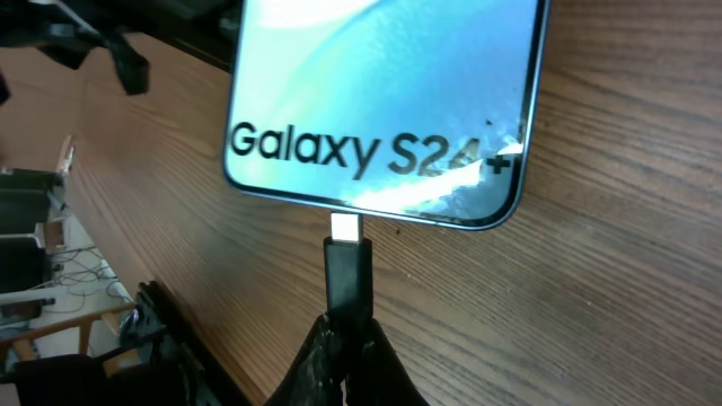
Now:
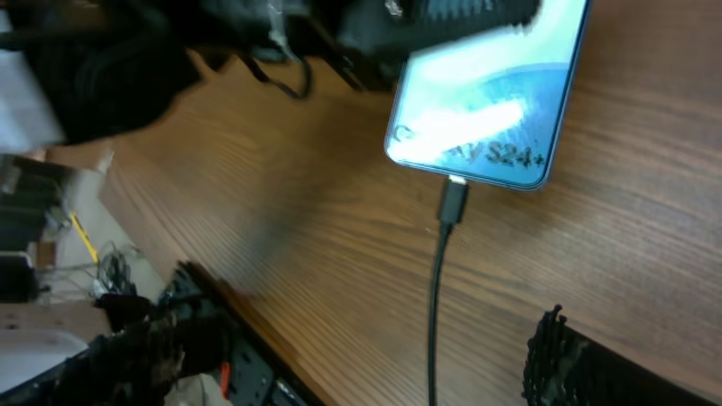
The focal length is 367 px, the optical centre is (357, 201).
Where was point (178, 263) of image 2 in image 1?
[140, 284]
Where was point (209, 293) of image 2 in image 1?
[171, 324]
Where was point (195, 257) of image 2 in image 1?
[160, 277]
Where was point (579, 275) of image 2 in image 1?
[606, 360]
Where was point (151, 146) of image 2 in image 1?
[108, 144]
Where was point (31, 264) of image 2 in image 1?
[40, 245]
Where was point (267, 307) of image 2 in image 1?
[234, 343]
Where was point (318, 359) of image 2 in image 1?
out of view
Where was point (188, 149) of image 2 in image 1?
[144, 150]
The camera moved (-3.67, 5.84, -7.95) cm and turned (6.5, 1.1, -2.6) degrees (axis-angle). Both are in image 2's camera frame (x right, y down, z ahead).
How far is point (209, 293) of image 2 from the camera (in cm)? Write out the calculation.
In image 1: (171, 324)
Lens distortion: small
With the camera's turn undone = (171, 324) rotated by (-6.5, -1.1, 2.6) degrees = (147, 365)
Parallax in y = 365 − 293 = 72 px
Pixels from centre = 365 − 201 = 164 px
Depth = (focal length × move down − pixels from centre × move ahead) ÷ parallax = (367 × 5.84 − 164 × (-7.95)) ÷ 72 = (2143.28 − (-1303.8)) ÷ 72 = 3447.08 ÷ 72 = 47.9 cm
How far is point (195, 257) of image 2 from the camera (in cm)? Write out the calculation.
In image 1: (160, 277)
Lens distortion: small
With the camera's turn undone = (160, 277) rotated by (-6.5, -1.1, 2.6) degrees = (140, 313)
Parallax in y = 313 − 257 = 56 px
Pixels from centre = 313 − 201 = 112 px
Depth = (focal length × move down − pixels from centre × move ahead) ÷ parallax = (367 × 5.84 − 112 × (-7.95)) ÷ 56 = (2143.28 − (-890.4)) ÷ 56 = 3033.68 ÷ 56 = 54.2 cm
